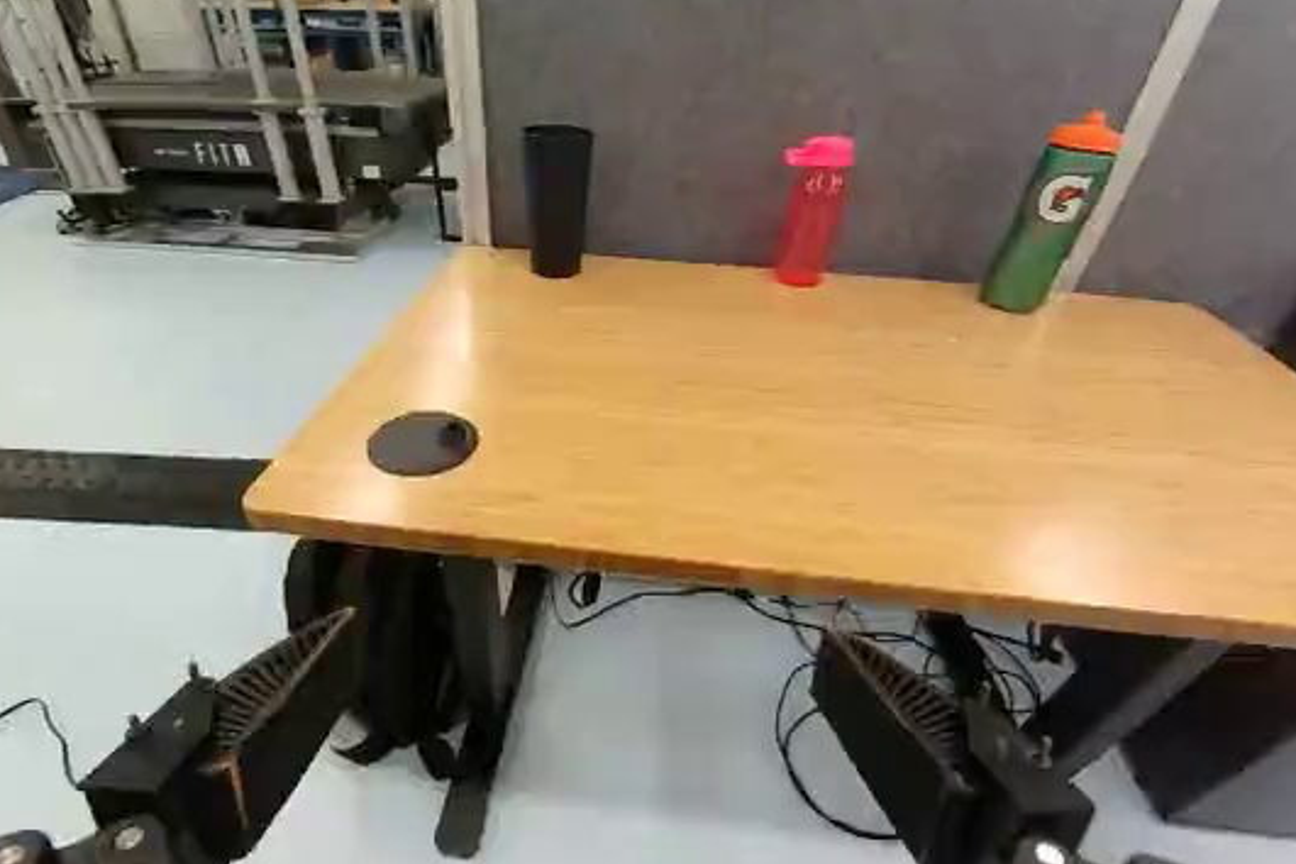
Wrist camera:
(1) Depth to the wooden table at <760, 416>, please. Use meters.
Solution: 0.55 m
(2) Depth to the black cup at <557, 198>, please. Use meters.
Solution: 0.70 m
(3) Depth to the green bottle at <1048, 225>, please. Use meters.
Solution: 0.67 m
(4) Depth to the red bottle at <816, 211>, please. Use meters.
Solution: 0.72 m
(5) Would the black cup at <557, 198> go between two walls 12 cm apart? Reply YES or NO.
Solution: YES
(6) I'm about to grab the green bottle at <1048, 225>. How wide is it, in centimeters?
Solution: 7 cm
